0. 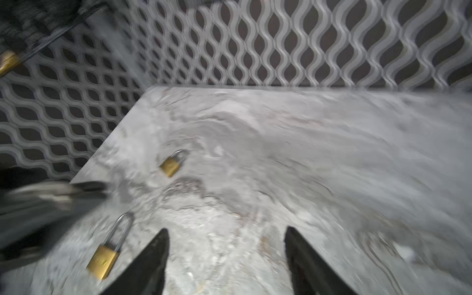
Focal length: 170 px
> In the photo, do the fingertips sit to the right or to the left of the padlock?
Right.
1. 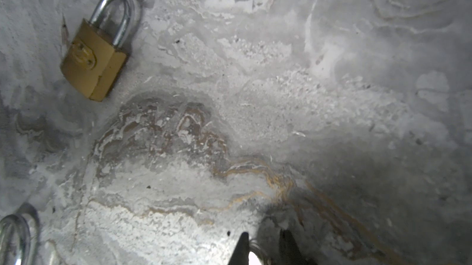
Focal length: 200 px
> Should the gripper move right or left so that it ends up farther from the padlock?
Right.
